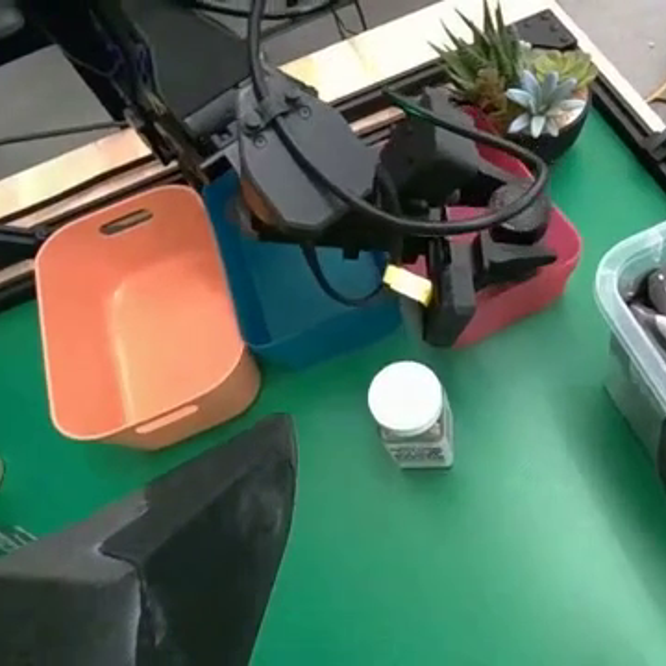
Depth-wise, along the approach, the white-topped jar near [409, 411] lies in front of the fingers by 0.230 m.
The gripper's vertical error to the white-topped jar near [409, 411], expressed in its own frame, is 0.115 m down.
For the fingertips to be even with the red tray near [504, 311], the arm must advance 0.359 m.
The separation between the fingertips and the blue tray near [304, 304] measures 0.445 m.
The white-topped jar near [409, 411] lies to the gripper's left.
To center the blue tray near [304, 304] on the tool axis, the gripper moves 0.119 m left and 0.105 m down.
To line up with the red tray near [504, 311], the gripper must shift right.
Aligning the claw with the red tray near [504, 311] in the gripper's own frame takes 0.052 m right and 0.094 m down.
